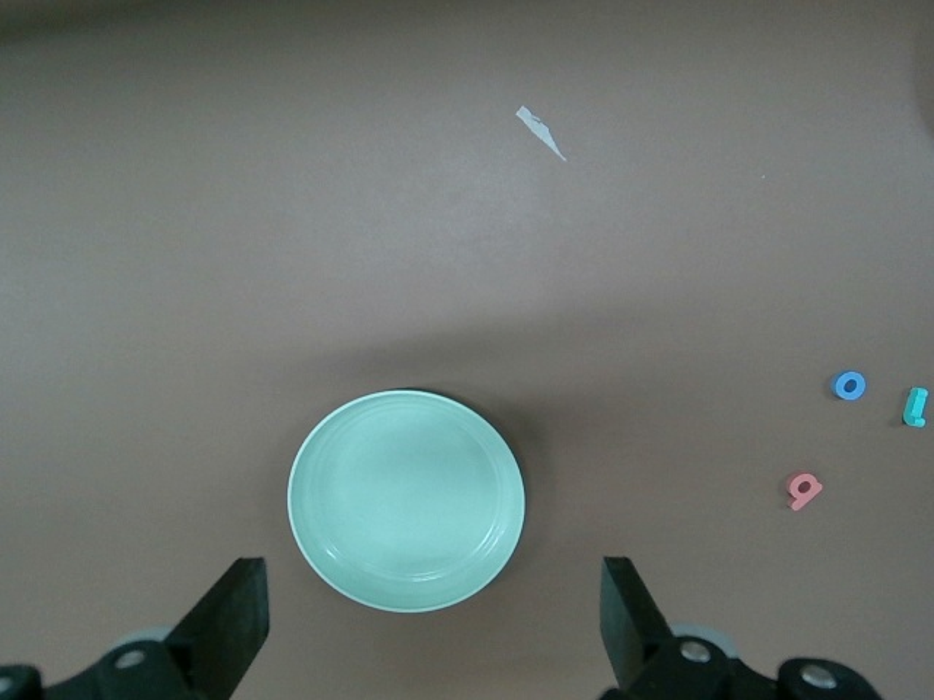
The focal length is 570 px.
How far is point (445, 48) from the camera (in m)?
0.436
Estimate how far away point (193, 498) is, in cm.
49.9
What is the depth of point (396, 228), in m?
0.459
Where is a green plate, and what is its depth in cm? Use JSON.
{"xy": [406, 496], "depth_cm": 49.1}
